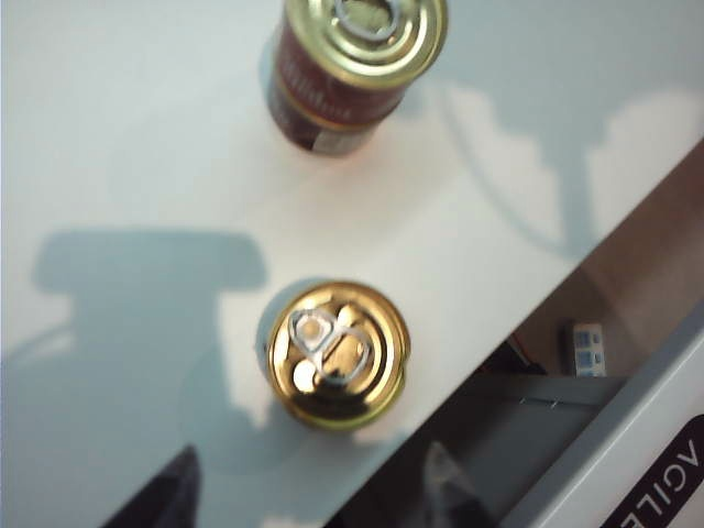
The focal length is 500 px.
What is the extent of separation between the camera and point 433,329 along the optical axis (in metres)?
0.231

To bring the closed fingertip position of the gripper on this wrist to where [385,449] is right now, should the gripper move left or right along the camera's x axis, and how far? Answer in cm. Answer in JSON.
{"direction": "right", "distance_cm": 2.0}

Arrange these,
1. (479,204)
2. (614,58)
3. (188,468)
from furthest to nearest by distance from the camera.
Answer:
1. (614,58)
2. (479,204)
3. (188,468)

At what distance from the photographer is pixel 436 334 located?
0.759ft

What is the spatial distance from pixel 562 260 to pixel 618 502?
12.4 centimetres

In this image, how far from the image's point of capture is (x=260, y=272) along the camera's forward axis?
0.214 metres

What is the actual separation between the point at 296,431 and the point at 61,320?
103mm

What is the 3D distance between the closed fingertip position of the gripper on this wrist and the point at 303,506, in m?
0.132

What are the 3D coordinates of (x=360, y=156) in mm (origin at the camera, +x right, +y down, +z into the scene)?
(-1, -50, 231)

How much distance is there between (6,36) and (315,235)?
147 mm

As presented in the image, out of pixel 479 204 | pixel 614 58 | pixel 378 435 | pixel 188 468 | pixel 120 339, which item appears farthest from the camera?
pixel 614 58

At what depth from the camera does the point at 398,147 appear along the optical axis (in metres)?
0.236

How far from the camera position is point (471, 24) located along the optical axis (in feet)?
0.829

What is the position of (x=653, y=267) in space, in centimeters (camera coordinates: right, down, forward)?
(71.7, 0.6, 123.1)

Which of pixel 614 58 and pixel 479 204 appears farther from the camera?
pixel 614 58

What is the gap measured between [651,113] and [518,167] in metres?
0.090

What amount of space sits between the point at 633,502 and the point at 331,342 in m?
0.185

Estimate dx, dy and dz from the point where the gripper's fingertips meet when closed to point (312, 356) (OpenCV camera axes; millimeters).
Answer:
(-8, -5, 86)

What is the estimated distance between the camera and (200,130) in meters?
0.214

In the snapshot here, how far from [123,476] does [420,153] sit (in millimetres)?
187

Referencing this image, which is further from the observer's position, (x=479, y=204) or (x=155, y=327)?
(x=479, y=204)

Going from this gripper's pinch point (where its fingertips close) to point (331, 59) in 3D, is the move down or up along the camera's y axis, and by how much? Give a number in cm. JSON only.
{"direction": "up", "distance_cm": 10.3}

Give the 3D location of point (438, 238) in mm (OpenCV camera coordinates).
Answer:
(37, -13, 237)

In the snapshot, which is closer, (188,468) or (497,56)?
(188,468)

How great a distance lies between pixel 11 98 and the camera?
0.197 m

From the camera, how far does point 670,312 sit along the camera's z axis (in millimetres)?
1222

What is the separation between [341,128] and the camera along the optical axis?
0.634ft
